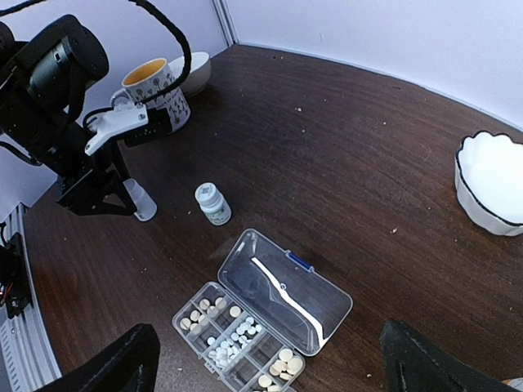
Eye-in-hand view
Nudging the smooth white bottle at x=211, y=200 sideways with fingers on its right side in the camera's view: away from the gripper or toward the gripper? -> away from the gripper
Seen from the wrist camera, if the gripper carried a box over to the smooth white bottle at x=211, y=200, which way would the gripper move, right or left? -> left
